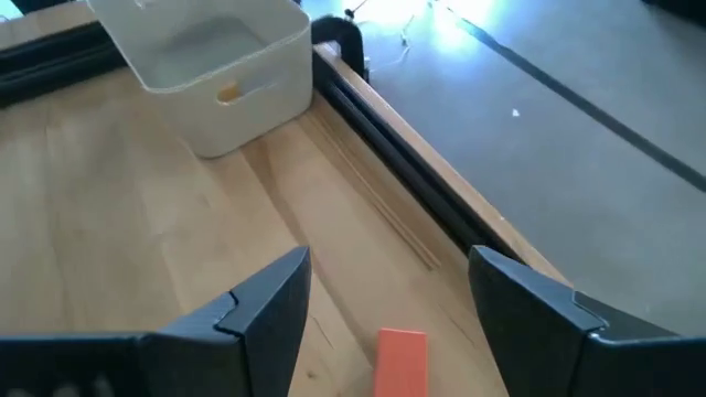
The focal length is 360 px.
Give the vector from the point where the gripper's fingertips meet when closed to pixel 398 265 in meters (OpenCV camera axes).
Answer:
(0.017, 0.028, 0.146)

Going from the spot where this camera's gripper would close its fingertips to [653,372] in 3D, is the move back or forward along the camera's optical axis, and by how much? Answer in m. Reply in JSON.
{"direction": "back", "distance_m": 0.062}

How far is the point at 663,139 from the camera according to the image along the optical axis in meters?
1.327

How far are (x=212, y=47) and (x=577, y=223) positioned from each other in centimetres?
117.4

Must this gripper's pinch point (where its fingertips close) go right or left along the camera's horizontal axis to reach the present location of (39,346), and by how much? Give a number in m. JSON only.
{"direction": "left", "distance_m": 0.043}

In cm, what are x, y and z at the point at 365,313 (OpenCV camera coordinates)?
(0.4, 7.6, 23.7)

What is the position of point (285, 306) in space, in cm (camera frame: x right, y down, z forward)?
(-1.7, 2.4, 8.0)

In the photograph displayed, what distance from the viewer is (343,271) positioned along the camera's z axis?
254 millimetres

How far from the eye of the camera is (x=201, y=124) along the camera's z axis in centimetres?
28.3

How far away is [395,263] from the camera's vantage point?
0.842 ft

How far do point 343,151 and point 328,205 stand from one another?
58mm

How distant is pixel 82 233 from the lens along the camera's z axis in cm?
27.6

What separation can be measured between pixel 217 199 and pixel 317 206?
0.271 ft

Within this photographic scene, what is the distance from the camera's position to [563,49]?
1666mm

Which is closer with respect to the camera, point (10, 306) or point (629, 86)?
point (10, 306)

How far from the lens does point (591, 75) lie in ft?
5.078

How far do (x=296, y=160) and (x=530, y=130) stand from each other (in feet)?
4.267

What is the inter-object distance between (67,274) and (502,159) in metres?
1.293

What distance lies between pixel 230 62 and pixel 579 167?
127.8 centimetres

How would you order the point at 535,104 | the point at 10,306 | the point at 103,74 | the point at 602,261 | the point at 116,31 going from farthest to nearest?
the point at 535,104 > the point at 602,261 > the point at 103,74 > the point at 116,31 > the point at 10,306

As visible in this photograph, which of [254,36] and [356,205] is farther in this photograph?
[254,36]

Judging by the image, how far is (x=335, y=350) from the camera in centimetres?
22.4

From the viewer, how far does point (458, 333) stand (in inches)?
8.97

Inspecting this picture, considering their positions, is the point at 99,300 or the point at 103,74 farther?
the point at 103,74

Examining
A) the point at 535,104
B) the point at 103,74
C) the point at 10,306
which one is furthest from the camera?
the point at 535,104

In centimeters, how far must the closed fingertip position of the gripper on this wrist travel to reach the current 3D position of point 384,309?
14.0

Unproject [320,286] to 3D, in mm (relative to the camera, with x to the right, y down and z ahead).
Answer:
(-28, 60, 248)
